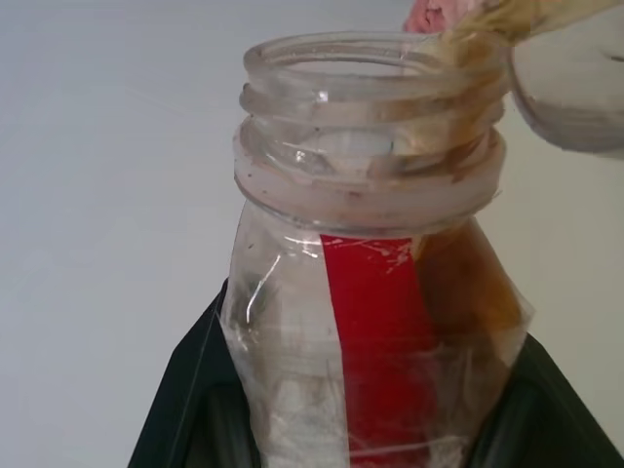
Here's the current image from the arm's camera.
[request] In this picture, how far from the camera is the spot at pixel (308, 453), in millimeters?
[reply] ~66 mm
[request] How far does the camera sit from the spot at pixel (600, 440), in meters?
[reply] ~0.062 m
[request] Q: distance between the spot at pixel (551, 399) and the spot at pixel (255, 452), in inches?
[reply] ~1.9 in
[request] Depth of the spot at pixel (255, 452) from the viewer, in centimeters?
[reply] ~6.5 cm
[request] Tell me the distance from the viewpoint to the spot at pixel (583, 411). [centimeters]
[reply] ~6.4 cm
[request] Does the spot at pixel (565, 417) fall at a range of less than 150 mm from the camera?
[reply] Yes
